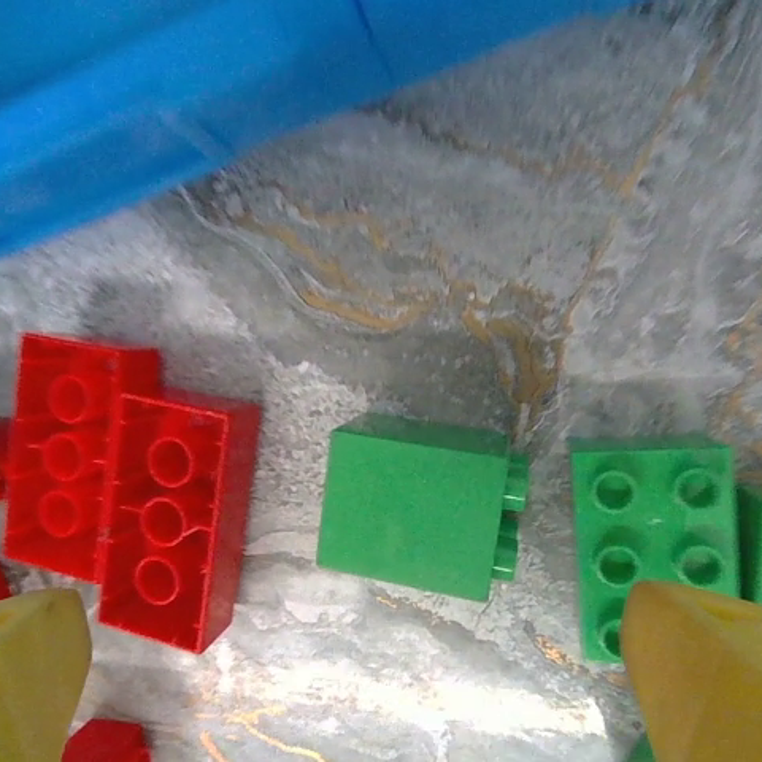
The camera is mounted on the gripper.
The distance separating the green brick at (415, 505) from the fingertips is 4.2cm.
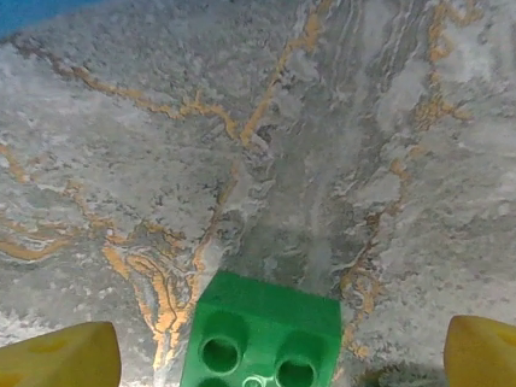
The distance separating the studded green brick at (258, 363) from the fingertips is 1.2cm.
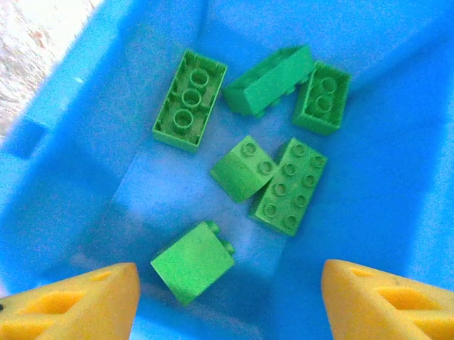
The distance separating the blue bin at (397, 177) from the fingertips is 9.2cm.
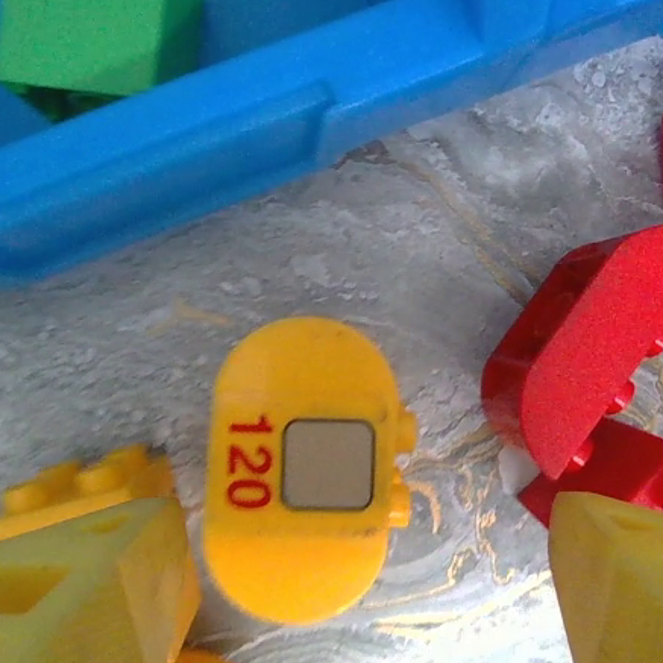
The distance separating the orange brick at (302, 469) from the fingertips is 3.1cm.
